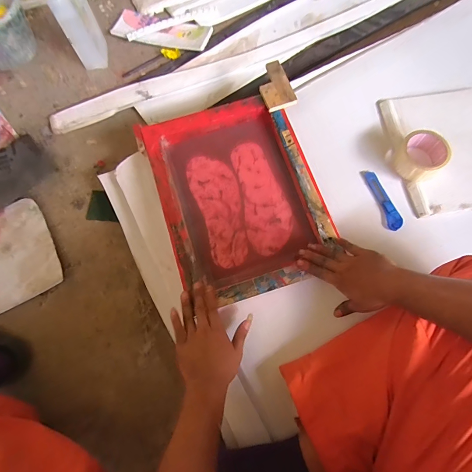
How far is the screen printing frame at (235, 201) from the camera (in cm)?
63.3
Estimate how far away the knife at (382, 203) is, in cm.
65.1
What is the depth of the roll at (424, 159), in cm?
63.9
